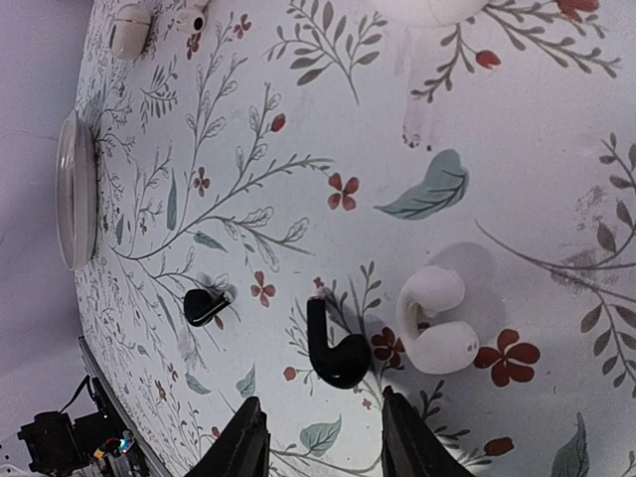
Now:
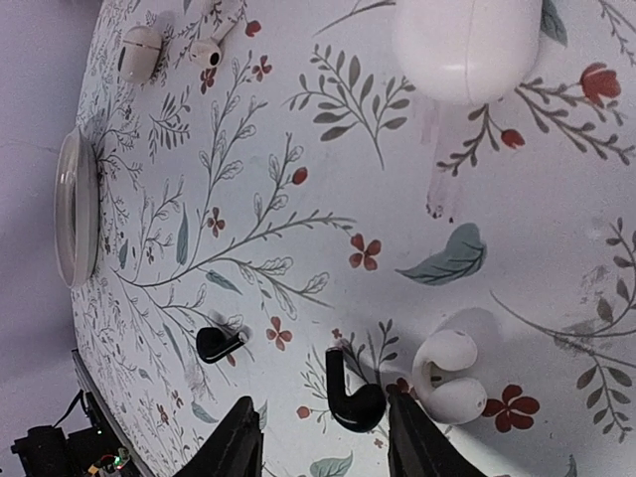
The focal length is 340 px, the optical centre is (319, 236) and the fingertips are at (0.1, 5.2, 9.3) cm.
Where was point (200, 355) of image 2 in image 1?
[188, 319]
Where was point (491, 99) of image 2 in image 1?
[461, 20]
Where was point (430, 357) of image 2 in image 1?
[414, 297]
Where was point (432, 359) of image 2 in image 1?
[417, 300]
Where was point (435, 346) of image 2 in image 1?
[418, 283]
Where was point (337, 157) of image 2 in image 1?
[313, 99]
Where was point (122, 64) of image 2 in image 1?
[113, 41]
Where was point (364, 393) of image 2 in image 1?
[347, 343]
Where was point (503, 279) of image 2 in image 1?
[489, 208]
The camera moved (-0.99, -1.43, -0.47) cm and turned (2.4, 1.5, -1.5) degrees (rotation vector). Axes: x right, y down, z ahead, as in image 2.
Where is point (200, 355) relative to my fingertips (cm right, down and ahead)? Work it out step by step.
Match in image 1: (188, 319)
Lens distortion: significant, but it mostly cancels in the depth
Without the rotation = (188, 319) rotated by (-2.4, -1.5, 1.5) degrees = (174, 332)
Parallax in x = 174 - 200 = -26 px
Pixels from centre = 174 - 319 = -145 px
Depth = (focal length * move right - pixels from centre * move ahead) / parallax = (340 * (-0.99) - (-145) * (-0.47)) / (-26) = (-336.6 - 68.15) / (-26) = -404.75 / (-26) = 15.6 cm
Right of the camera ~ -6.0 cm
Down from the camera ~ 6.0 cm
Offset = (right, down, depth) - fingertips = (-6.0, 6.0, 15.6) - (0.1, 5.2, 9.3) = (-6.1, 0.8, 6.3) cm
Between the fingers? no
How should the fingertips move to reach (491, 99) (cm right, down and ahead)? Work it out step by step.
Match in image 1: (461, 20)
Lens distortion: too large to triangulate
Depth ~ 7.4 cm
Right of the camera ~ 4.4 cm
Down from the camera ~ -3.5 cm
Offset = (right, down, depth) - fingertips = (4.4, -3.5, 7.4) - (0.1, 5.2, 9.3) = (4.3, -8.7, -1.9) cm
Between the fingers? no
